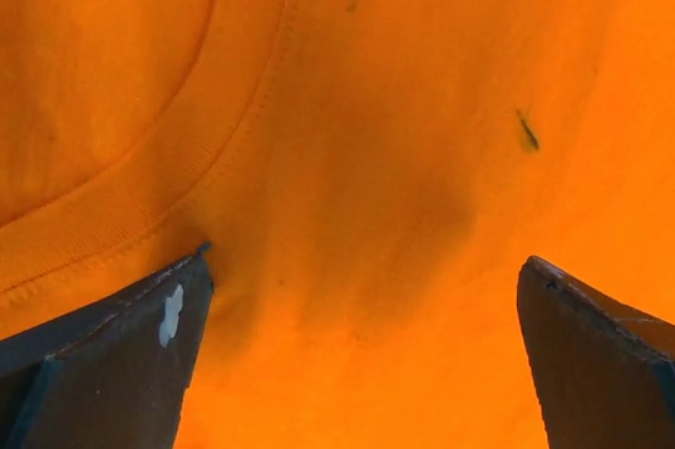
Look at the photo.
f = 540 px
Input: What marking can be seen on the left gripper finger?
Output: It has a pale, whitish patch near its tip.
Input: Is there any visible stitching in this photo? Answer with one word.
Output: Yes
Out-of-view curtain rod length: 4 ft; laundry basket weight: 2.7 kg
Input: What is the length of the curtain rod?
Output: The curtain rod is 4 ft long.
Input: For the next grasp on the collar at (65, 226), shift left or shift right?
Output: Pretty sure it's left.
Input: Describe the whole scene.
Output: A bright orange garment fills the view, with a curved, stitched neckline at the upper left and a small dark mark at the upper right. Two dark gripper fingers reach in from the lower corners, and soft shadows fall across the fabric.
